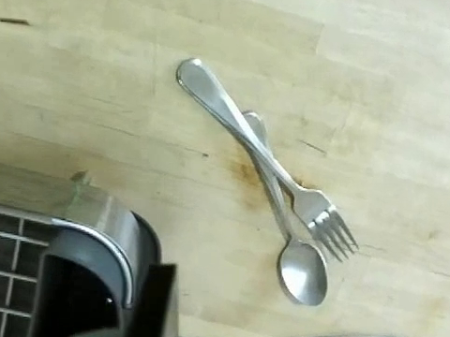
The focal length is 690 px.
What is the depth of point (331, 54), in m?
0.497
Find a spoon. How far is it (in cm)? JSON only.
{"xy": [301, 259], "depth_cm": 55.4}
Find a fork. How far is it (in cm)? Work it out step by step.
Position in the image: (313, 208)
Edges: (185, 61), (351, 253)
Span in pixels = √((351 - 185)² + (253 - 61)²) = 254 px
Real span ≈ 20.0 cm
Distance from the camera = focal length × real span / span in pixels = 690 × 20.0 / 254 = 54.3 cm
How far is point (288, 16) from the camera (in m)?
0.485
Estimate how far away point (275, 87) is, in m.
0.504
